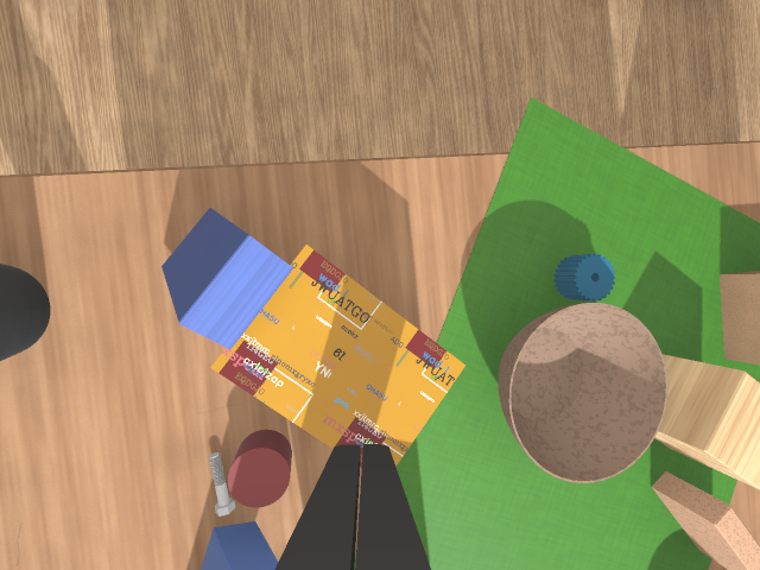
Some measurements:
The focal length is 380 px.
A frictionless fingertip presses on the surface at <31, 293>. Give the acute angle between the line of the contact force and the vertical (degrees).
83 deg.

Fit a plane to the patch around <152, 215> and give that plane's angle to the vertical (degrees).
90 deg.

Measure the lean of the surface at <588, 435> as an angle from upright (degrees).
25 deg.

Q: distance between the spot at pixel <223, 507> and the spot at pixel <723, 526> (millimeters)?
297 millimetres.

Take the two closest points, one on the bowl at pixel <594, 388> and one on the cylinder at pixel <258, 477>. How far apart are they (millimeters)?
119 millimetres.

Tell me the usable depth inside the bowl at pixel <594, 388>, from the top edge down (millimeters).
43 millimetres.

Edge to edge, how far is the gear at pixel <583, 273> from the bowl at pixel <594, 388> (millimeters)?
12 millimetres.

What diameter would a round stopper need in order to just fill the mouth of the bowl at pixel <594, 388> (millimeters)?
96 millimetres.

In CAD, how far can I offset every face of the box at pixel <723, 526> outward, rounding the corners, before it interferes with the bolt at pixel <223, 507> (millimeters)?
283 millimetres.

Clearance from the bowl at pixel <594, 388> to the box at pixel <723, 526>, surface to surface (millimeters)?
76 millimetres.

